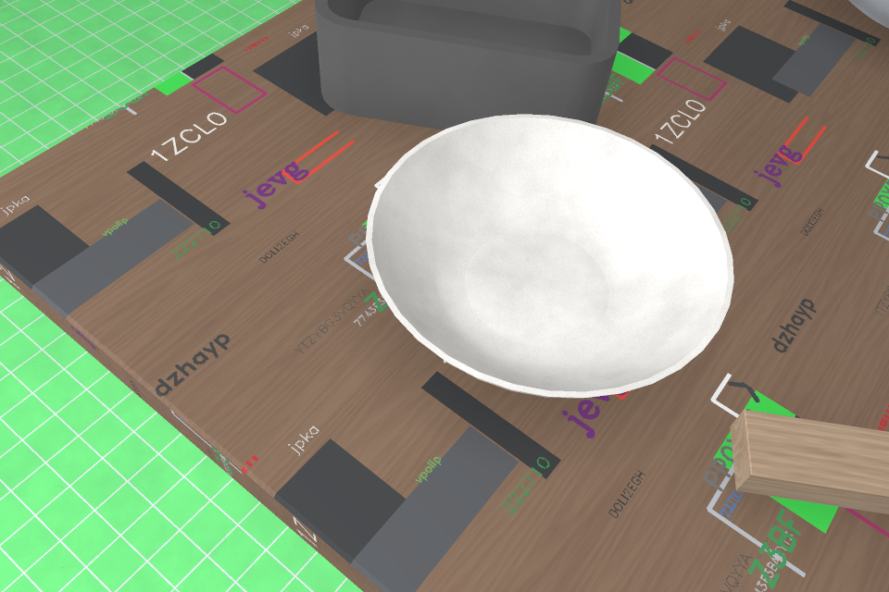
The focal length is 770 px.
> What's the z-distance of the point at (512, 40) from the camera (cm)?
55.0 centimetres.
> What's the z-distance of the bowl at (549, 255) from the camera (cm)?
43.2 centimetres.
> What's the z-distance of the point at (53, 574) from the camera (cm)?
107.6 centimetres.
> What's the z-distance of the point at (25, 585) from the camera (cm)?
106.5 centimetres.
